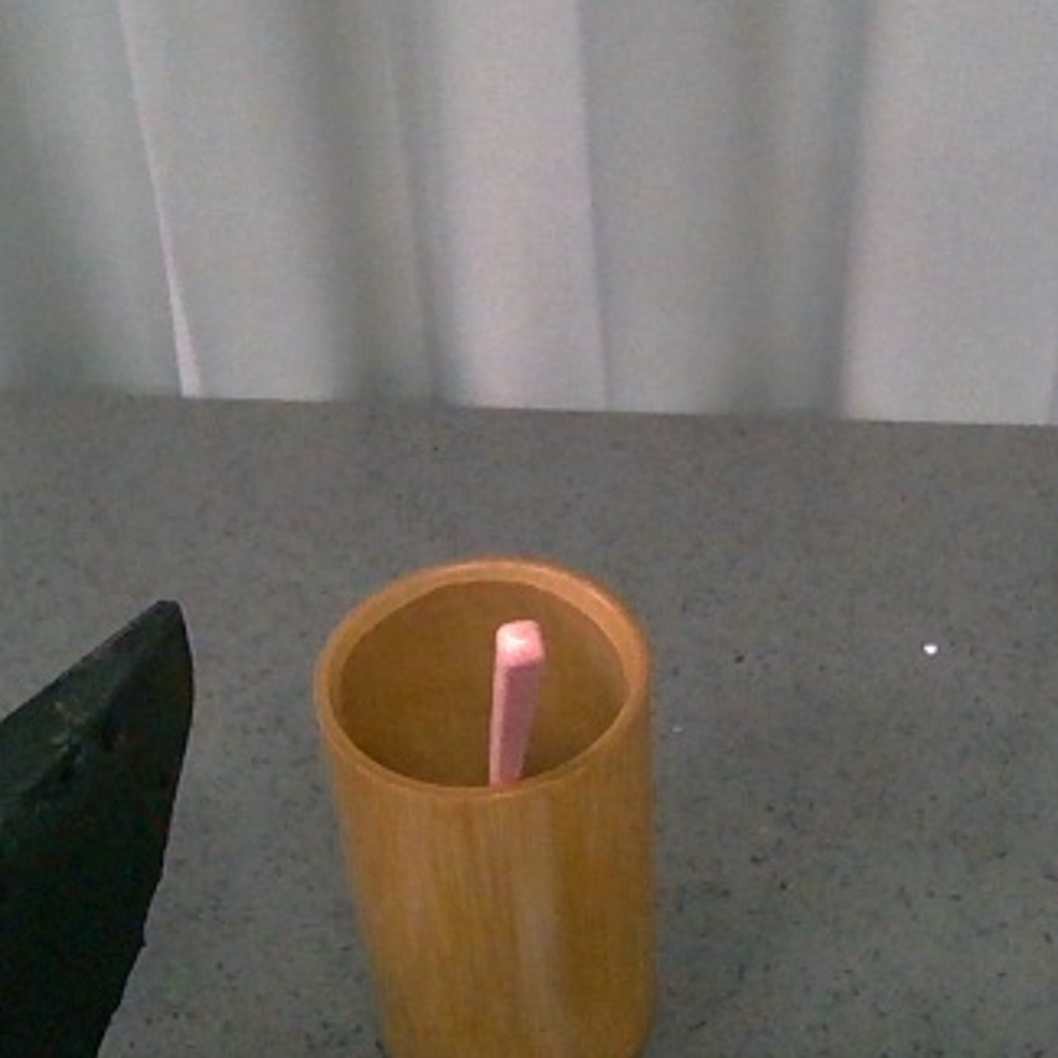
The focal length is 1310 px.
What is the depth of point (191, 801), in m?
0.440
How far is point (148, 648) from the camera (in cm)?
9.2
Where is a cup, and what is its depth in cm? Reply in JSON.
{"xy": [507, 902], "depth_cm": 29.5}
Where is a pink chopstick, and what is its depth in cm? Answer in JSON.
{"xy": [514, 684], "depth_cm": 22.3}
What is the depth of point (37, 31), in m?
0.610
